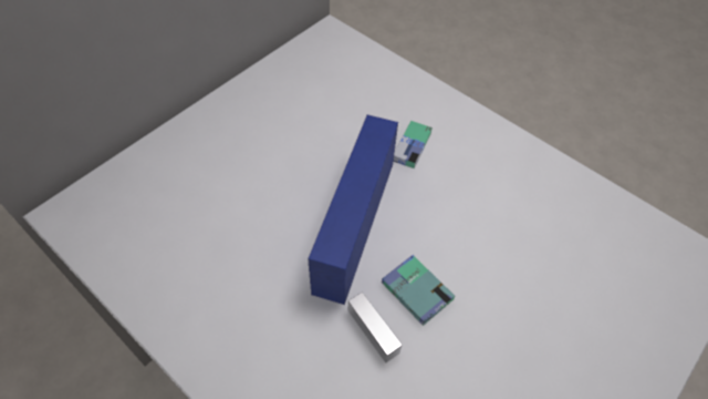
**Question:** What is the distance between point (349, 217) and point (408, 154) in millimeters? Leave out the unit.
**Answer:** 221

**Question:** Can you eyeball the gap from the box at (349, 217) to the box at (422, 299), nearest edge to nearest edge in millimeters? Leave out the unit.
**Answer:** 38

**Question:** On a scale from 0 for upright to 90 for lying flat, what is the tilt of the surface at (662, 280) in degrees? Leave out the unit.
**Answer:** 90

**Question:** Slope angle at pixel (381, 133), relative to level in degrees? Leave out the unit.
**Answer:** 0

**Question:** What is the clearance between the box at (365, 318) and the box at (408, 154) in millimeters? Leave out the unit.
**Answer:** 246

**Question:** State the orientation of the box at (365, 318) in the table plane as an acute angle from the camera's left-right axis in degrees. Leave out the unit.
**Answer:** 56

